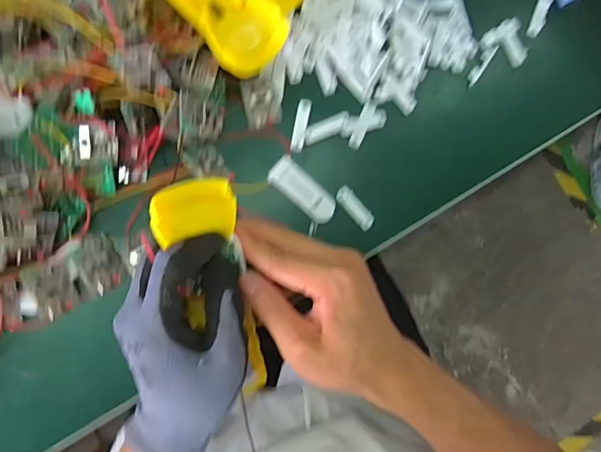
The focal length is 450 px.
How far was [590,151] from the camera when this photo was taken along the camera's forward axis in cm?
113.6

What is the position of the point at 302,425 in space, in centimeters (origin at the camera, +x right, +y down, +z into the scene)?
(0.3, 17.5, 39.1)

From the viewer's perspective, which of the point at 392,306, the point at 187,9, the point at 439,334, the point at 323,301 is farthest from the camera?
the point at 439,334

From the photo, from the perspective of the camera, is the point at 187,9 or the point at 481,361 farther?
the point at 481,361

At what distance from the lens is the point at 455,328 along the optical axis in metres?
1.11

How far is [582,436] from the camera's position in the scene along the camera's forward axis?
3.646 feet

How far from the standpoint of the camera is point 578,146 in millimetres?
1158

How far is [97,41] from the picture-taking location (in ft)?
0.93

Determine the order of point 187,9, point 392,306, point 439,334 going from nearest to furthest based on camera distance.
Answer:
point 187,9
point 392,306
point 439,334

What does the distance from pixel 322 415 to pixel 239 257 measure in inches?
7.32

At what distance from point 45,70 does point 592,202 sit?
4.102 feet

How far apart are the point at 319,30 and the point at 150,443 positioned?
0.32 meters

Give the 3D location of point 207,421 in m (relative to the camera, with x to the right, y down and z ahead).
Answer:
(-0.058, 0.123, 0.283)

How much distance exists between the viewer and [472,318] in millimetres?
1117

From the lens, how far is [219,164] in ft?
1.11

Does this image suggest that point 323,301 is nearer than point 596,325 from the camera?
Yes

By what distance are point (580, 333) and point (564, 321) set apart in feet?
0.18

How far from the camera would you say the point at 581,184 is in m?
1.14

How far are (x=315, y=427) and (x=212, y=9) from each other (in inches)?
13.44

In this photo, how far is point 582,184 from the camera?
1.14 metres

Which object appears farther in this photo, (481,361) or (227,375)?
(481,361)

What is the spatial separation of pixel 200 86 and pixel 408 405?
0.872 ft

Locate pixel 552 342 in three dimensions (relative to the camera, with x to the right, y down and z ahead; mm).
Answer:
(661, 304, 1132)
